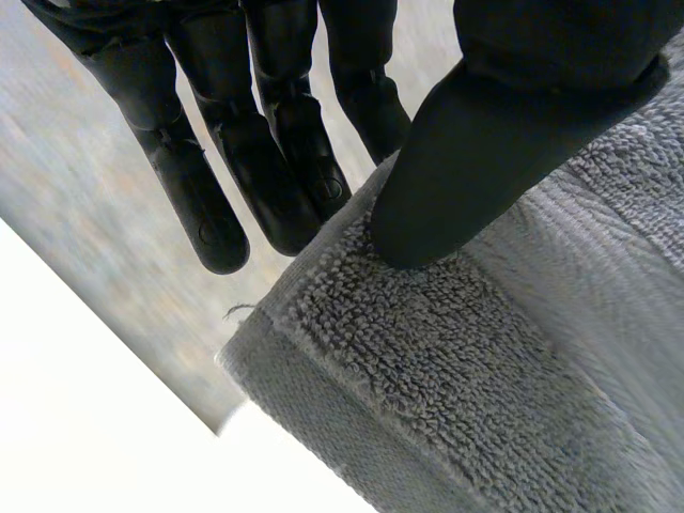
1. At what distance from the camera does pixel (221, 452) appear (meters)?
About 0.649 meters.
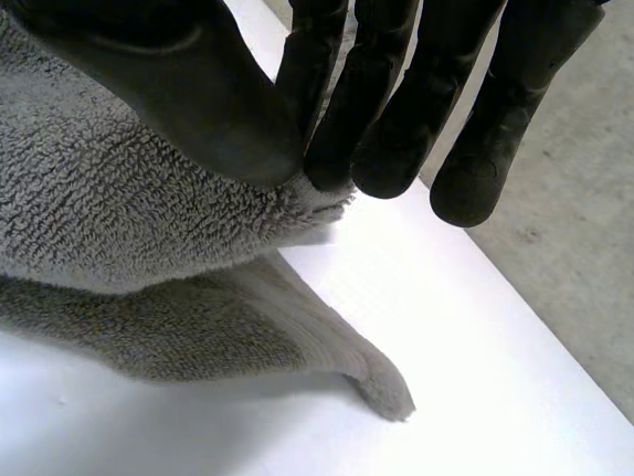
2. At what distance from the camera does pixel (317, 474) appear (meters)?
About 0.248 meters.
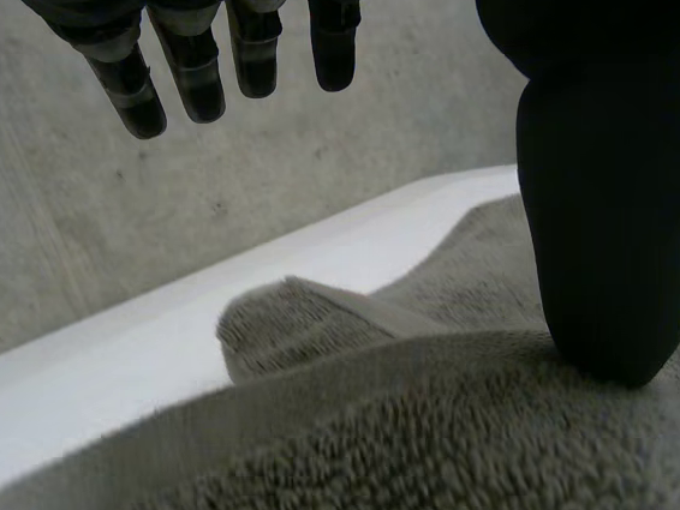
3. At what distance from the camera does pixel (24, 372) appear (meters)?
About 0.425 meters.
